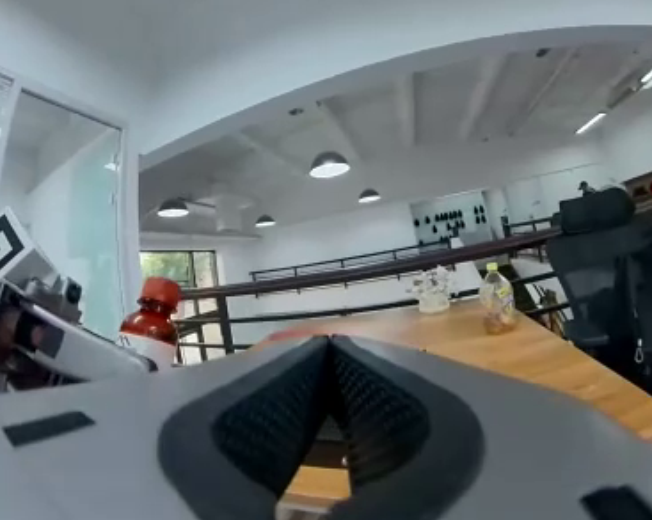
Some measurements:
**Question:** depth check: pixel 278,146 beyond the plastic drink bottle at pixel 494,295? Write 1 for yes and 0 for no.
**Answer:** 1

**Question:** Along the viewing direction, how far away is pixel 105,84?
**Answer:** about 1537 millimetres

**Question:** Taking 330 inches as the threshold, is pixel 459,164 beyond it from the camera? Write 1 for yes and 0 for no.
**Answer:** 0

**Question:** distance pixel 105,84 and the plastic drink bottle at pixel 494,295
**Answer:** about 2870 millimetres

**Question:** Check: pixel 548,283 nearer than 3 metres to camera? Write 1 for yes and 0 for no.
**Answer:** 0

